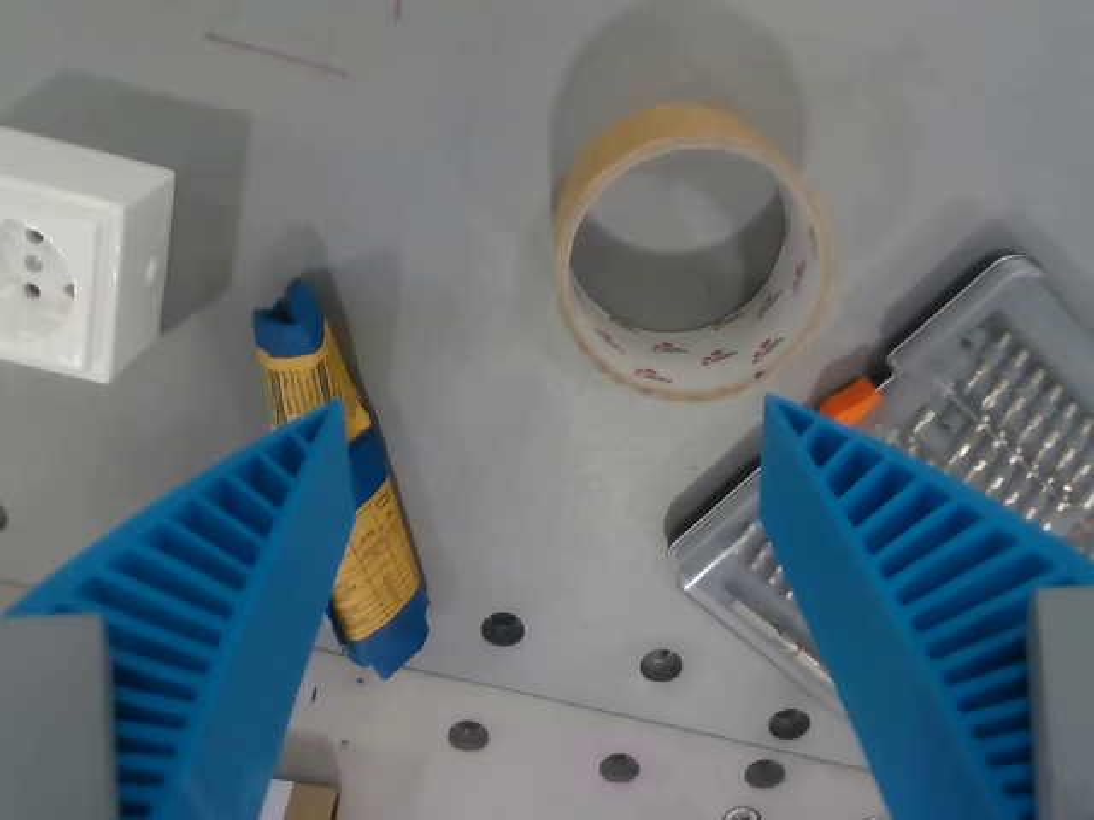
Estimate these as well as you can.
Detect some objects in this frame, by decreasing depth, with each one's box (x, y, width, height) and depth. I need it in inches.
blue and yellow package: [253, 280, 176, 398]; 15.2 in
drill bit set case: [668, 256, 426, 453]; 14.2 in
tape roll: [556, 104, 280, 297]; 13.3 in
white power socket: [0, 128, 174, 255]; 12.1 in

